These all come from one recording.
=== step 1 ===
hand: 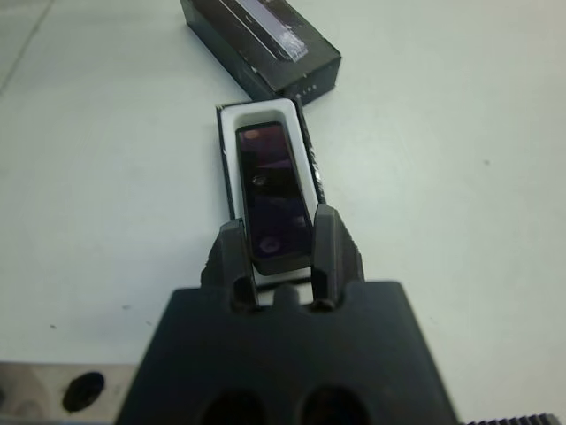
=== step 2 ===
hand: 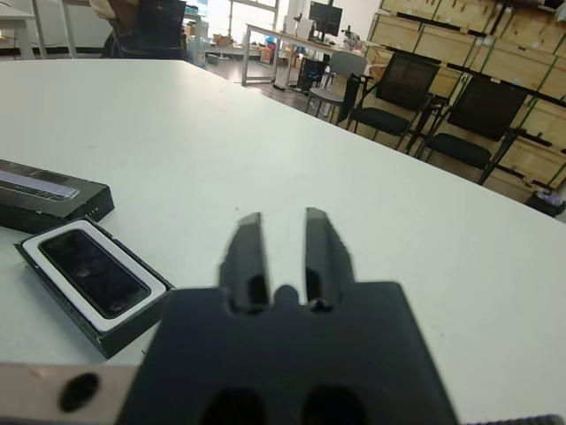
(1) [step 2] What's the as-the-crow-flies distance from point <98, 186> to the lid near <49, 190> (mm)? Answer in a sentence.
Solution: My estimate is 34 millimeters.
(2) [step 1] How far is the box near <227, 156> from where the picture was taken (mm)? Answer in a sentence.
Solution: I'd say 131 millimeters.
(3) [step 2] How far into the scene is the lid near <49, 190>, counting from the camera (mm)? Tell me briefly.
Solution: Roughly 209 millimeters.
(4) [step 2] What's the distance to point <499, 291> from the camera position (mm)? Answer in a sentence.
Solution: Its depth is about 269 millimeters.
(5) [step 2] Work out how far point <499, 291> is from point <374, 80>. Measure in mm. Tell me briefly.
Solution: Around 2697 millimeters.
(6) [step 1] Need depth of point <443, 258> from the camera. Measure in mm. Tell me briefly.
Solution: About 149 millimeters.
